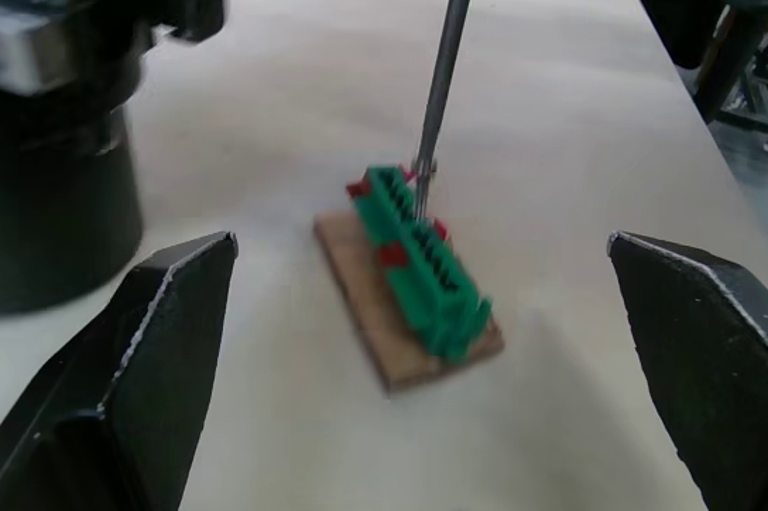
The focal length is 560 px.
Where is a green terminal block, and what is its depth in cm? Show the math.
Pixel: (445, 309)
Edge pixels: (387, 281), (447, 243)
Apparent size = sqrt((447 - 387)**2 + (281 - 243)**2) = 71 px
True size ~ 1.4 cm
Distance = focal length * true size / apparent size = 560 * 1.4 / 71 = 11.0 cm
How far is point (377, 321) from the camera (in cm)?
11.3
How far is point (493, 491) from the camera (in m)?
0.090
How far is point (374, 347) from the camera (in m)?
0.108
